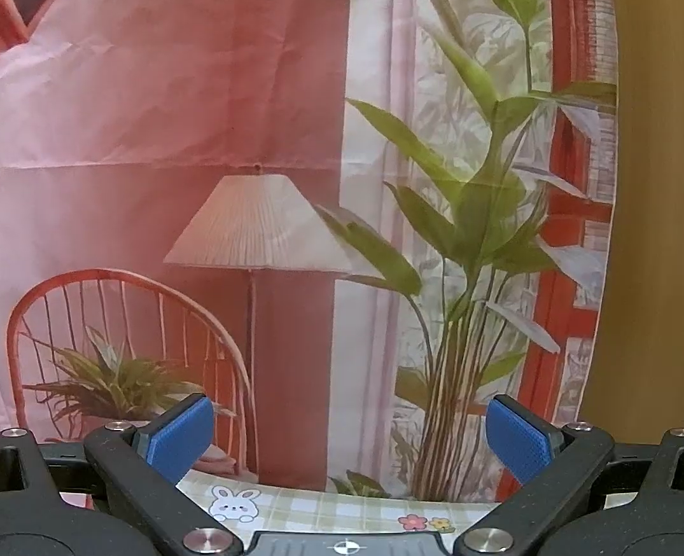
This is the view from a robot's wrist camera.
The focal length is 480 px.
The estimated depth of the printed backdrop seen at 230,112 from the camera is 56.1 cm.
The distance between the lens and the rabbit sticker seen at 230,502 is 64.1 cm.
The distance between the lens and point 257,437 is 70.8 cm.
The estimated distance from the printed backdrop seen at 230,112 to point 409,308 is 34.9 cm.
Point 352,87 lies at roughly 56.2 cm from the camera.
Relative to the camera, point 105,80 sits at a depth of 53.7 cm.
